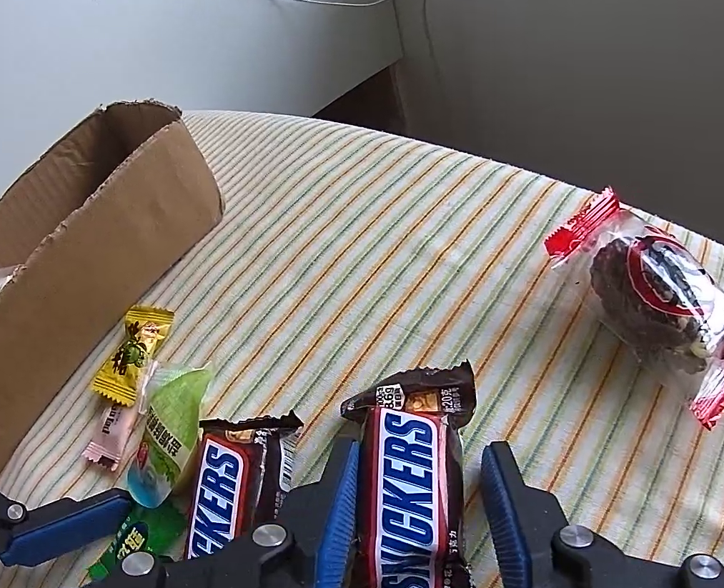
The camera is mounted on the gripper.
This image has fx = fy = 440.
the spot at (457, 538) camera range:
3.7 in
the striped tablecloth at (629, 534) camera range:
3.6 in
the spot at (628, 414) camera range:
4.5 in
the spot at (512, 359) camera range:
5.4 in
